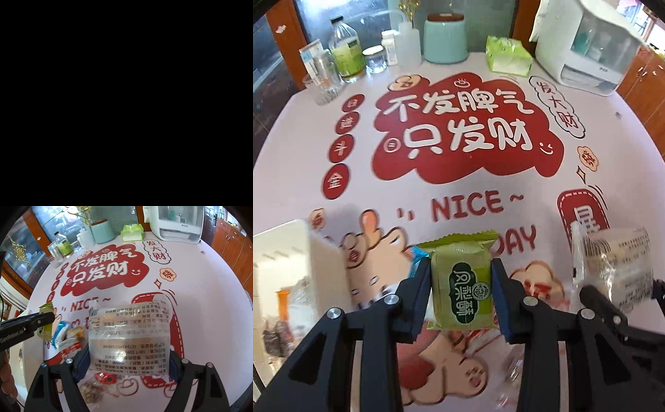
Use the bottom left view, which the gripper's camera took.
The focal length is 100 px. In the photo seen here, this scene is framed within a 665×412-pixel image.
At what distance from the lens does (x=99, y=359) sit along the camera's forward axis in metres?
0.082

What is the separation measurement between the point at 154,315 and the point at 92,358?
0.234 feet

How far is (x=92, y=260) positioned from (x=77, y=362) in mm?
378

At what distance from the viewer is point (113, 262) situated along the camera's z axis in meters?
0.293

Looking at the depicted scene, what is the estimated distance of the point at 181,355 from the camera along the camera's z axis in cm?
15.2

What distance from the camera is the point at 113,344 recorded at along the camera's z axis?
0.083 m

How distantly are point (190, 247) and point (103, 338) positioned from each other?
0.495 meters

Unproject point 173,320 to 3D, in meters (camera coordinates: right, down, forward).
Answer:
(0.096, 0.010, 0.183)

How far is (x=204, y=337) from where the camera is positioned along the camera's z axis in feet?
0.504

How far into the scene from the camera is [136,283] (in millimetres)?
236

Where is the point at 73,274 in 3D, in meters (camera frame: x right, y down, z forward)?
(-0.213, -0.161, 0.316)

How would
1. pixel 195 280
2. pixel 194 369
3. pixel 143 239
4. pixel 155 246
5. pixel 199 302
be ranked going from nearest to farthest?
pixel 194 369
pixel 199 302
pixel 195 280
pixel 155 246
pixel 143 239

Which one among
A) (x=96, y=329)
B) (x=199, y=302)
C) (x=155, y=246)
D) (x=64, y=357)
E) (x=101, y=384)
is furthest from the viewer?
(x=155, y=246)

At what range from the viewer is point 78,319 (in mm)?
223

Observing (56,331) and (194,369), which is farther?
(56,331)

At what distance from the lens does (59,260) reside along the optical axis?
0.391m

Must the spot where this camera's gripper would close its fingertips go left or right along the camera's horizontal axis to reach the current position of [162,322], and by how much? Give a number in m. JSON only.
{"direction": "right", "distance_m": 0.030}

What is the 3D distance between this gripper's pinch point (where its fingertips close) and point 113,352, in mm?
50

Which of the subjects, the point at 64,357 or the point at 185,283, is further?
the point at 185,283

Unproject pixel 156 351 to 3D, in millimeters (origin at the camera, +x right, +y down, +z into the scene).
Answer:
(26, 31, 76)

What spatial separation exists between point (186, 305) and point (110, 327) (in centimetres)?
18.4

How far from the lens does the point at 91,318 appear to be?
0.098 metres

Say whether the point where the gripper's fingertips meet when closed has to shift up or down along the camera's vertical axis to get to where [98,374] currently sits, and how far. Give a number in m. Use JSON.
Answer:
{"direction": "down", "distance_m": 0.065}

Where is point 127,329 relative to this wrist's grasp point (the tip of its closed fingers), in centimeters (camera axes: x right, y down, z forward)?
(-0.1, -2.3, -4.4)

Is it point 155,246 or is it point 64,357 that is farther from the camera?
point 155,246

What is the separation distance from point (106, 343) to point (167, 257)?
12.84 inches

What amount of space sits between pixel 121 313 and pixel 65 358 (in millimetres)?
174
